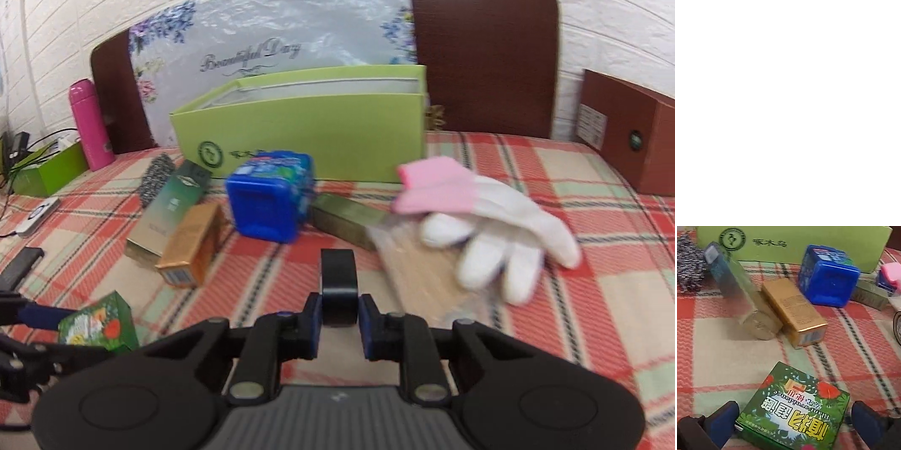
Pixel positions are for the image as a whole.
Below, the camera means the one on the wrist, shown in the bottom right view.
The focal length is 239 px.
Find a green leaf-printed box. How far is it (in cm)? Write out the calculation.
Pixel: (796, 415)
Edge pixels: (751, 397), (837, 435)
Size in pixels = √((837 − 751)² + (435 − 397)²) = 94 px
Real size ≈ 5.7 cm
Distance from the camera = focal length × real size ÷ size in pixels = 239 × 5.7 ÷ 94 = 14.5 cm
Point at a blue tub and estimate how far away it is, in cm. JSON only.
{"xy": [829, 279], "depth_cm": 25.1}
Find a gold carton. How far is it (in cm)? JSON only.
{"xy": [796, 312], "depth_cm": 21.6}
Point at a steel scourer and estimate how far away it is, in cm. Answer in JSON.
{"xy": [686, 265], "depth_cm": 22.6}
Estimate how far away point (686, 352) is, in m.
0.188
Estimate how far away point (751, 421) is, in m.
0.130
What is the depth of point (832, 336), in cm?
23.9
